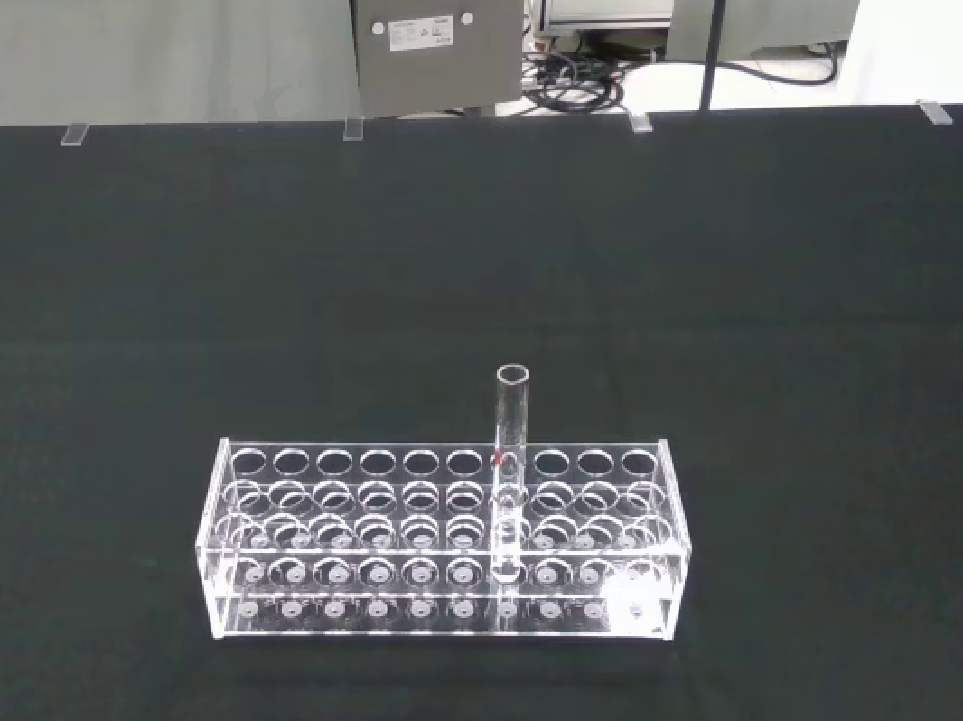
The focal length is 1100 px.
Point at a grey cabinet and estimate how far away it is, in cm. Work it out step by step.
Position in the image: (436, 24)
Edge pixels: (356, 29), (521, 29)
Apparent span = 521 - 356 = 165 px
Actual span: about 26.9 cm
Depth = focal length * actual span / apparent span = 1100 * 26.9 / 165 = 179.3 cm
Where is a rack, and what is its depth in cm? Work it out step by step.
Position in the image: (447, 541)
Edge pixels: (205, 501), (682, 503)
Apparent span = sqrt((682 - 205)^2 + (503 - 501)^2) = 477 px
Actual span: about 24.9 cm
Depth = focal length * actual span / apparent span = 1100 * 24.9 / 477 = 57.4 cm
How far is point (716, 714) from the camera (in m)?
0.563
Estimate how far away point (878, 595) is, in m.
0.620
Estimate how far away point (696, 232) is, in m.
0.901
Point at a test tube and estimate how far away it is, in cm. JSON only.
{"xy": [510, 468], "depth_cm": 56.4}
